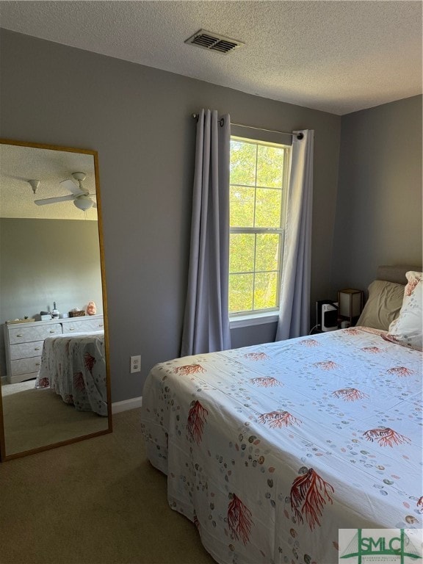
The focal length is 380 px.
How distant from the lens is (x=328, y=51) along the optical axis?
7.46 feet

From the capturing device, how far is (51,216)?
2.31m

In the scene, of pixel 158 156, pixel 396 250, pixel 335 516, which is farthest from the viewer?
pixel 396 250

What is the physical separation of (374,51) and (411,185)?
1172 millimetres

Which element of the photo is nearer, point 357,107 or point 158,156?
point 158,156

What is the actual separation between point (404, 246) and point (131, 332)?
90.0 inches

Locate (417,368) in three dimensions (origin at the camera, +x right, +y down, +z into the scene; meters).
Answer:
(1.14, 0.48, 2.11)

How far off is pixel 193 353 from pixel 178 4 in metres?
2.17

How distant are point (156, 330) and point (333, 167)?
228 centimetres

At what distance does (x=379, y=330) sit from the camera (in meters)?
2.89

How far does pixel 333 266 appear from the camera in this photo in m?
3.76

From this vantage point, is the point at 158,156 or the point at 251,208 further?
the point at 251,208

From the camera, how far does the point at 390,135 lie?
316 centimetres

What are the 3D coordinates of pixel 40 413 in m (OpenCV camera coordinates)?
(-1.06, 0.81, 2.36)

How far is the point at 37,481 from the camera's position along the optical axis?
2.03m

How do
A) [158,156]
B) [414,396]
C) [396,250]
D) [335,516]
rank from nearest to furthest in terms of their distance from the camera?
[335,516] < [414,396] < [158,156] < [396,250]

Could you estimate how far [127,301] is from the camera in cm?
269

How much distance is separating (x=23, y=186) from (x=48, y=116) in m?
0.45

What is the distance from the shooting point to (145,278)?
8.98ft

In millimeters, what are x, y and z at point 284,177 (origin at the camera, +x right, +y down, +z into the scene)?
(659, -944, 3434)

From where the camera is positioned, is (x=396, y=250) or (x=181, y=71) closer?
(x=181, y=71)

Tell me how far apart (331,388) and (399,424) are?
370mm

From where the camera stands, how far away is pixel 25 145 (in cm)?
216
